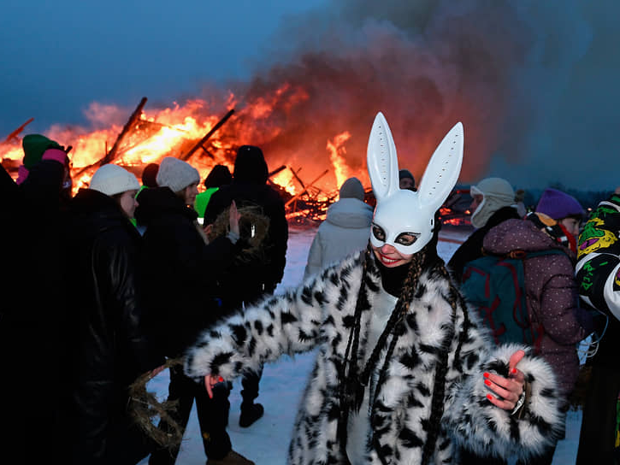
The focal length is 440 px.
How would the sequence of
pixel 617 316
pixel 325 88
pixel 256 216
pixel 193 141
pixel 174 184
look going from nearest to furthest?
1. pixel 617 316
2. pixel 174 184
3. pixel 256 216
4. pixel 193 141
5. pixel 325 88

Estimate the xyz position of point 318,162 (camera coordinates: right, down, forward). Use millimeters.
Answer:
(408, -3288, 20637)

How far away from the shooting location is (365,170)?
20963 mm

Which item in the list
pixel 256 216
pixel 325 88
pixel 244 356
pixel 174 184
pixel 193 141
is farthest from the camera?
pixel 325 88

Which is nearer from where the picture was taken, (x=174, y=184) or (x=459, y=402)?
(x=459, y=402)

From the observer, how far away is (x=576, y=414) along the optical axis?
176 inches

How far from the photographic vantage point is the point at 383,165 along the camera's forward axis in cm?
207

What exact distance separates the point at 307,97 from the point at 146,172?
16298 millimetres

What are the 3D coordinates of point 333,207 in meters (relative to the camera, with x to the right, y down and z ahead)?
(0.22, -0.23, 4.05)

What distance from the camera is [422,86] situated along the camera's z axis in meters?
20.9

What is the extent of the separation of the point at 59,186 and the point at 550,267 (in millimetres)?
2864

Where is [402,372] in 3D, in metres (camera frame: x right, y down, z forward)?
(0.38, 0.58, 1.81)

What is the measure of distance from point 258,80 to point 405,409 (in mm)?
19946

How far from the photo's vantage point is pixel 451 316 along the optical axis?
5.87 feet

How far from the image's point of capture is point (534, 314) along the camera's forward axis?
2.73 metres

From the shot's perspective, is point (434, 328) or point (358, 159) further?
point (358, 159)

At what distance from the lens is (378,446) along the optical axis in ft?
5.87

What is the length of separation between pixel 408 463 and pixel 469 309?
666mm

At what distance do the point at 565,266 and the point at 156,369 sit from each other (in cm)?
251

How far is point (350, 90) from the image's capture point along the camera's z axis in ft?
67.8

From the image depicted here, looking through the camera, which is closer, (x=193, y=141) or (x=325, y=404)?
(x=325, y=404)

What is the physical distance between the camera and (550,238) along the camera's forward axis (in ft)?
8.88

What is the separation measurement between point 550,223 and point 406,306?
5.87 feet
